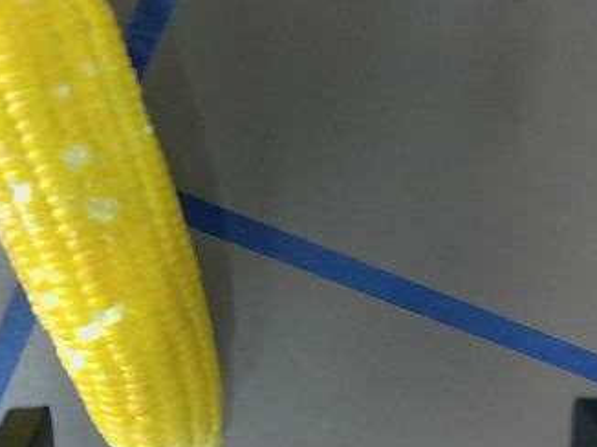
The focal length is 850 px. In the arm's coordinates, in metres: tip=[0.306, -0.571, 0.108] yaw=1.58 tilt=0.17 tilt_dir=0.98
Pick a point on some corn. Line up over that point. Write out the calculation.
Corn: at (17, 32)
Going straight down, the gripper lands at: (229, 224)
Offset right in the image ≈ -0.055 m
Offset up in the image ≈ 0.069 m
Image right, in the arm's axes = (cos(yaw), sin(yaw)) = (cos(1.58), sin(1.58)) = (-0.009, 1.000)
Image up, in the arm's axes = (-sin(yaw), cos(yaw)) = (-1.000, -0.009)
Move = offset right × image right + offset up × image up = -0.055 × (-0.009, 1.000) + 0.069 × (-1.000, -0.009) = (-0.069, -0.056) m
Target = tip + move = (0.306, -0.571) + (-0.069, -0.056) = (0.237, -0.627) m
Length of the move = √((-0.069)² + (-0.056)²) = 0.089 m
Already lined up (within 0.02 m)? 0.089 ≥ 0.02, so no
